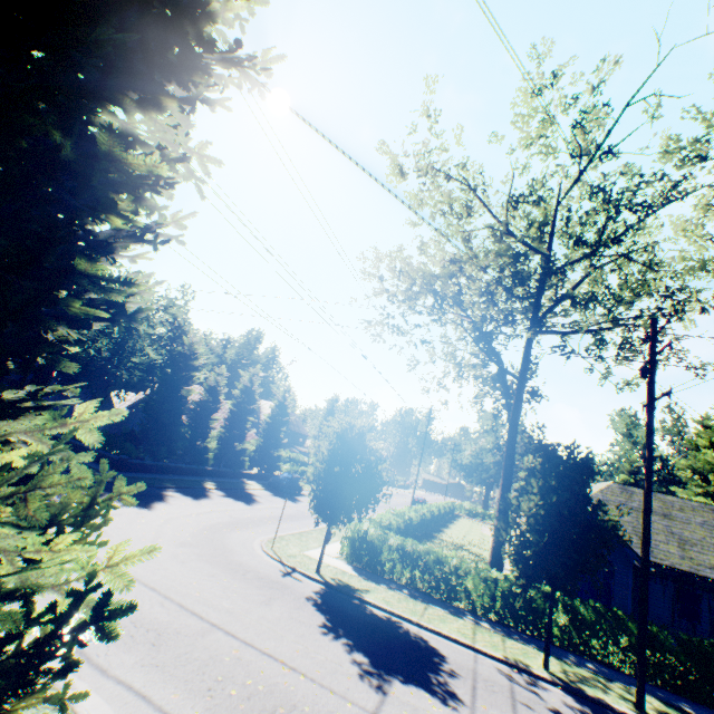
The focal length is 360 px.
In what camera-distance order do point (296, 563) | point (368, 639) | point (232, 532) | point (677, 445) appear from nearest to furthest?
point (368, 639), point (296, 563), point (232, 532), point (677, 445)

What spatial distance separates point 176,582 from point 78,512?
866 cm

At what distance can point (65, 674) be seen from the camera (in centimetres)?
250

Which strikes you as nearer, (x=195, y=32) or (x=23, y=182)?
(x=23, y=182)

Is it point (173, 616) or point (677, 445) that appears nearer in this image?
point (173, 616)

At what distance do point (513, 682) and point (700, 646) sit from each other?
24.0 ft

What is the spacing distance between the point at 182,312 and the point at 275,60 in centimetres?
2887

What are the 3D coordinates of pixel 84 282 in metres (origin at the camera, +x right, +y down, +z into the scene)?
(-2.15, -0.58, 2.81)

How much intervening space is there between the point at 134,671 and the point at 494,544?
1565 centimetres

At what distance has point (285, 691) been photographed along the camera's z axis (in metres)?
7.01

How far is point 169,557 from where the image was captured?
11.8m

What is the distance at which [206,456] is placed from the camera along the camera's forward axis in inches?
1160

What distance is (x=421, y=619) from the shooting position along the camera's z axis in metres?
12.1

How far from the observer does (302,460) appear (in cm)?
5572

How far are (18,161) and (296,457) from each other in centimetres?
5601

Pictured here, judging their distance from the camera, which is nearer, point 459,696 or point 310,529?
point 459,696

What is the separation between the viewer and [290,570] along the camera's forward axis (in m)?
13.6

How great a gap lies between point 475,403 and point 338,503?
476 inches

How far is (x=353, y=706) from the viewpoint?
7090 mm

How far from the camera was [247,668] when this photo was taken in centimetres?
736

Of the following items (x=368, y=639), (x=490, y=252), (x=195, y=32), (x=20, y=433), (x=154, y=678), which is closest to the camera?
(x=20, y=433)

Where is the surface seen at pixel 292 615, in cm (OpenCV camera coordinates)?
(-183, 737, 1019)

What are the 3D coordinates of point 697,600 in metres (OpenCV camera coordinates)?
(18.77, 13.42, 19.66)
